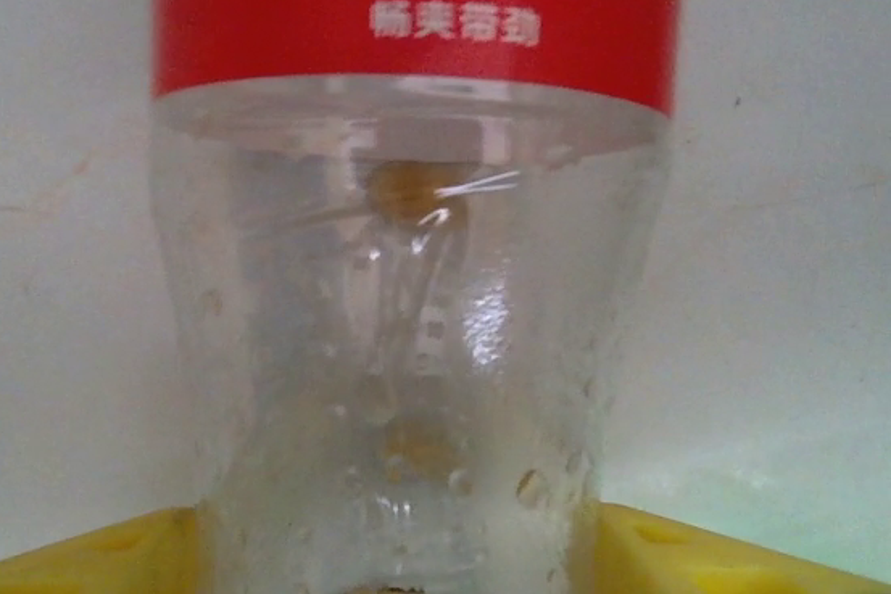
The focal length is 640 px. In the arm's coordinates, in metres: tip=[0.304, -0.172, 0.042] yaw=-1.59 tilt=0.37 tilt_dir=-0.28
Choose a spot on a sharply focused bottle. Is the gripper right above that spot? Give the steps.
Sharply focused bottle: at (413, 110)
Spot straight below the gripper: (386, 538)
Error right in the picture: about 0.006 m
Error up in the picture: about 0.063 m
Picture right, in the arm's axes = (cos(yaw), sin(yaw)) = (cos(-1.59), sin(-1.59)) = (-0.019, -1.000)
Picture up, in the arm's axes = (-sin(yaw), cos(yaw)) = (1.000, -0.019)
Move = error right * picture right + error up * picture up = 0.006 * (-0.019, -1.000) + 0.063 * (1.000, -0.019) = (0.063, -0.007) m
New position = tip + move = (0.304, -0.172) + (0.063, -0.007) = (0.367, -0.179) m
Length of the move = sqrt(0.063^2 + (-0.007)^2) = 0.063 m
Lined up (within 0.02 m)? 0.063 >= 0.02, so no
